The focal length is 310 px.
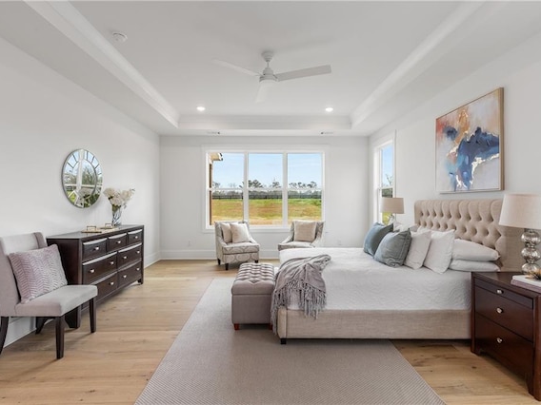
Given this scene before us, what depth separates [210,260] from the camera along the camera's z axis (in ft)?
21.2

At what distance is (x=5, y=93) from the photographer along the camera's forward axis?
2749 mm

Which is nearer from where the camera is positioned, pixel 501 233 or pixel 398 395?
pixel 398 395

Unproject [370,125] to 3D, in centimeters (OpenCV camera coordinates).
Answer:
(183, -141, 566)

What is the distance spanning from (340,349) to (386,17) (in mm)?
2861

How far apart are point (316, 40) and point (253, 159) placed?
389 cm

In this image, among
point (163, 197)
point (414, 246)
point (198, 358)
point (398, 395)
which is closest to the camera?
point (398, 395)

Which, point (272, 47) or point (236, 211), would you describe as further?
point (236, 211)

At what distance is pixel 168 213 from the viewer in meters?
6.67

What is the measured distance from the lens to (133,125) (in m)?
5.36

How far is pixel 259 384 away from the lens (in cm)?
214

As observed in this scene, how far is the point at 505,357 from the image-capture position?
224cm

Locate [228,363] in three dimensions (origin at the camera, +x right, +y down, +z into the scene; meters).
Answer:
(-0.33, 1.25, 2.41)

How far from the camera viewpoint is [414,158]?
463cm

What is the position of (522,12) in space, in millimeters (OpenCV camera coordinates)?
(1842, -1389, 2270)

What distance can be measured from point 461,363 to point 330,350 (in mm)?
995

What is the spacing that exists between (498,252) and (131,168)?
514 cm

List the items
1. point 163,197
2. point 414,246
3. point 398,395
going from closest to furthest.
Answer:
point 398,395
point 414,246
point 163,197

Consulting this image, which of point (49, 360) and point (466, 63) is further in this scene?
point (466, 63)

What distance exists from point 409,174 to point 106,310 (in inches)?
179

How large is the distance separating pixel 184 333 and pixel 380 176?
482 cm

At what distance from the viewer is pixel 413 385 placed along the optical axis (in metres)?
2.13

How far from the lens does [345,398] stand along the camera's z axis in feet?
6.52
